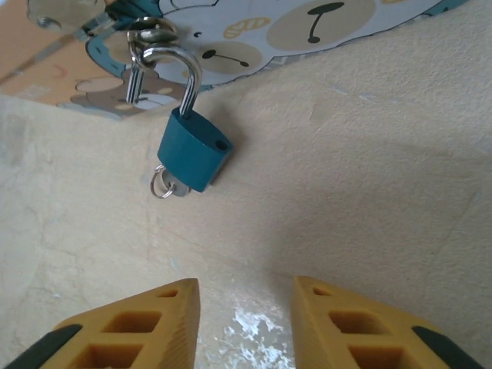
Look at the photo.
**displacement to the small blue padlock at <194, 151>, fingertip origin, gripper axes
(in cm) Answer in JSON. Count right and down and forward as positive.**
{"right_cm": -1.8, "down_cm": -3.5, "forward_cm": 3.0}

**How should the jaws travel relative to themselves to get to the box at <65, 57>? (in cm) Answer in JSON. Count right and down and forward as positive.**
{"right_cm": -5.5, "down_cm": -6.5, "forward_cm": 2.9}

